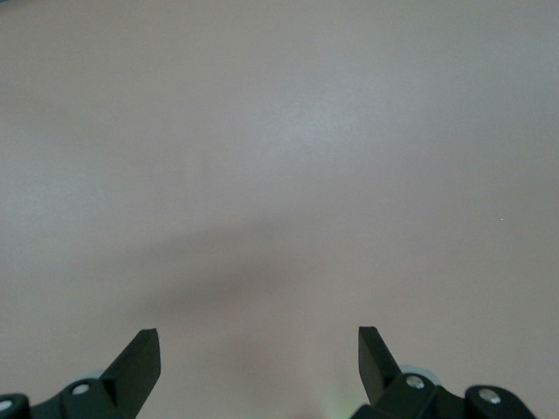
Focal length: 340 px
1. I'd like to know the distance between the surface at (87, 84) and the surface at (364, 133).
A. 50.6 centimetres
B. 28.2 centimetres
A.
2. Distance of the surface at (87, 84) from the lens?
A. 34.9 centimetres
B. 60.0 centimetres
B.
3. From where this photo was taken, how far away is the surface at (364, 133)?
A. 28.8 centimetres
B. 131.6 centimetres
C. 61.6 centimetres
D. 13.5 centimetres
C.
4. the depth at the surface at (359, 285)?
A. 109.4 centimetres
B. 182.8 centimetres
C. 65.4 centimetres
C.
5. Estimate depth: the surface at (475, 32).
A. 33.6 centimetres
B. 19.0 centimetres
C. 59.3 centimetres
C.
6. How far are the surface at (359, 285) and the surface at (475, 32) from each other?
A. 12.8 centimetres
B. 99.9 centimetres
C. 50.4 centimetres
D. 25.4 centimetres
C.
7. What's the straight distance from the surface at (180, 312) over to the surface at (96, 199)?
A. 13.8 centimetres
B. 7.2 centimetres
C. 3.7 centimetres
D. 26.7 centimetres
D.
